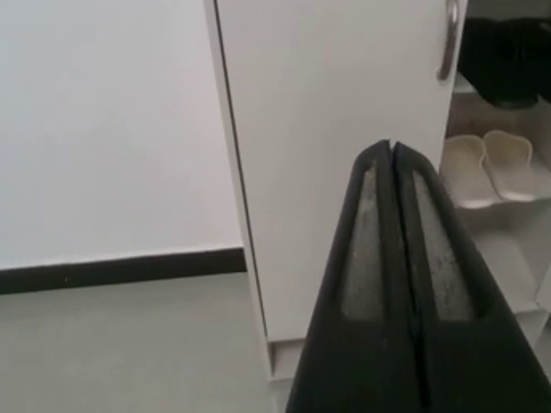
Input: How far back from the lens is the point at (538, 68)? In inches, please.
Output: 25.0 inches
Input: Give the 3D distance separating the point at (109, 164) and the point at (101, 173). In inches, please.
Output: 1.1 inches
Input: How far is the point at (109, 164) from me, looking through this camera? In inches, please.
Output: 37.8 inches
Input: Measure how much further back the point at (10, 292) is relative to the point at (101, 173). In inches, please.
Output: 7.2 inches
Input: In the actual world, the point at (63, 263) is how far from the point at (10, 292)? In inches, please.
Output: 5.2 inches
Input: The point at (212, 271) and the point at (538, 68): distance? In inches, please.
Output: 30.2 inches
